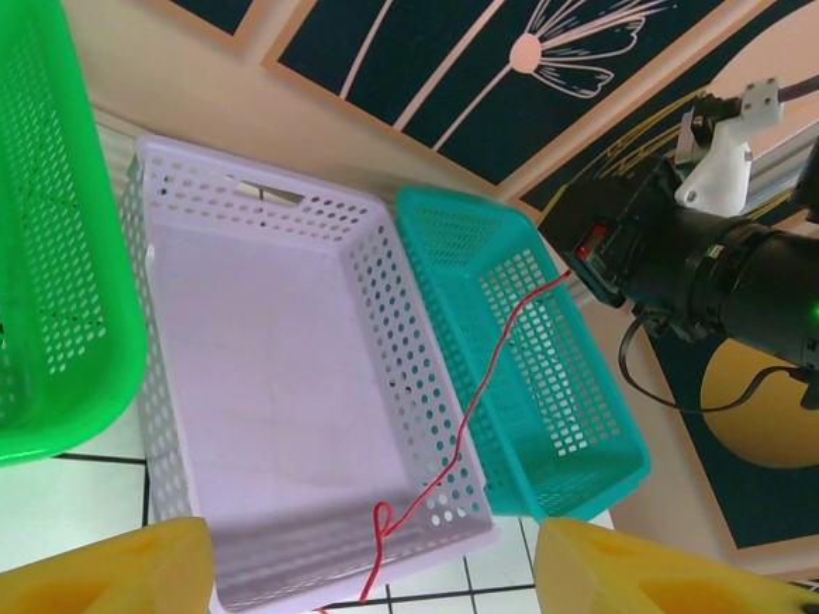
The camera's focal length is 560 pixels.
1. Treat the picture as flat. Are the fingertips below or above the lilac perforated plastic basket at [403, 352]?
Below.
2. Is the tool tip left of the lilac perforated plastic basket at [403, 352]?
Yes.
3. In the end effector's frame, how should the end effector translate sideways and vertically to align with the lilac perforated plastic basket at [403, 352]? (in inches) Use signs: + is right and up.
1.2, -6.8
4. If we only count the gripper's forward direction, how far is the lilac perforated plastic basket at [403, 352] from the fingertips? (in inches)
15.8
